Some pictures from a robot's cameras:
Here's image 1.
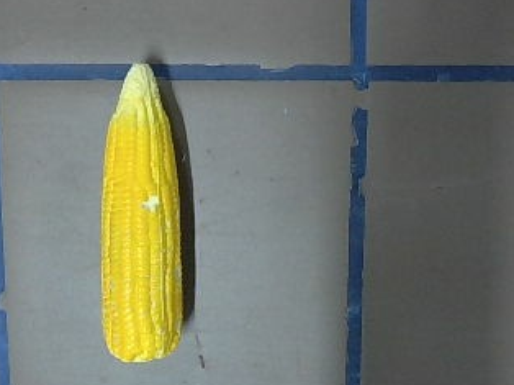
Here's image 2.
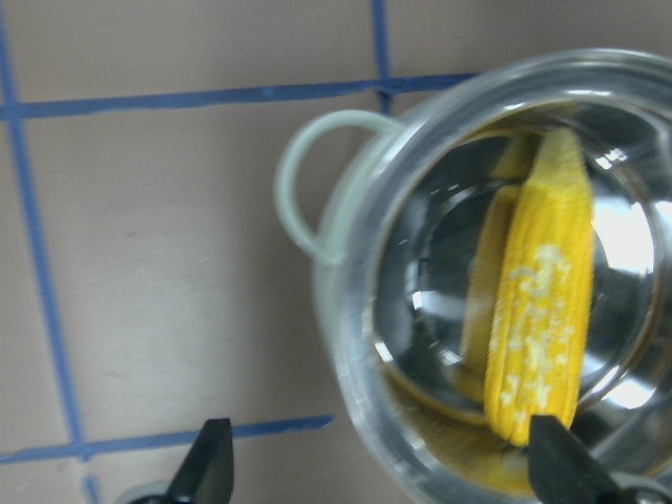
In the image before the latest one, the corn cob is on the left.
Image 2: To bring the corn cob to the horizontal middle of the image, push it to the left.
